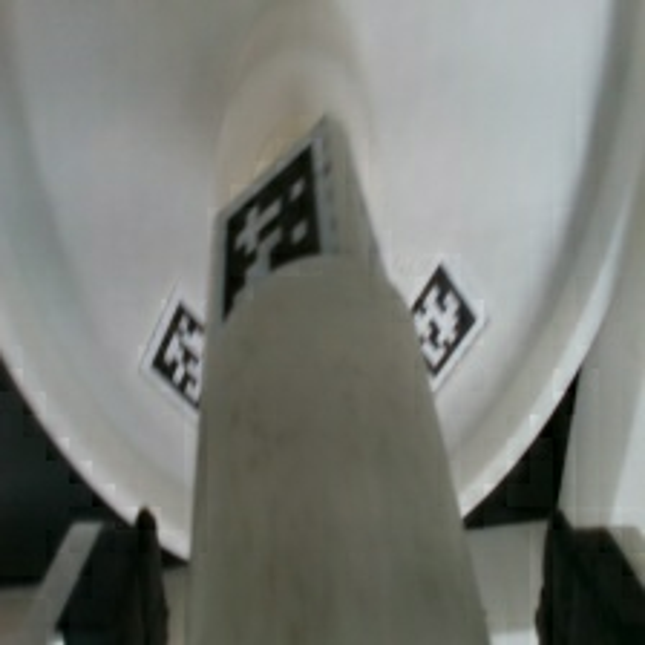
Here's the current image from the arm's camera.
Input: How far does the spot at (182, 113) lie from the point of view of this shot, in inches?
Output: 5.6 inches
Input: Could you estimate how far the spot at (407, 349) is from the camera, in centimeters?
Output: 7.7 centimeters
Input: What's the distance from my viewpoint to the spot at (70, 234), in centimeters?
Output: 15.2 centimeters
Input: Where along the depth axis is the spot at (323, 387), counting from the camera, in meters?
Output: 0.068 meters
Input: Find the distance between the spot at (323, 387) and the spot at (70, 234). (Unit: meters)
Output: 0.122 meters
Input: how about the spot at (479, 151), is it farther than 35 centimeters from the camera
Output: no
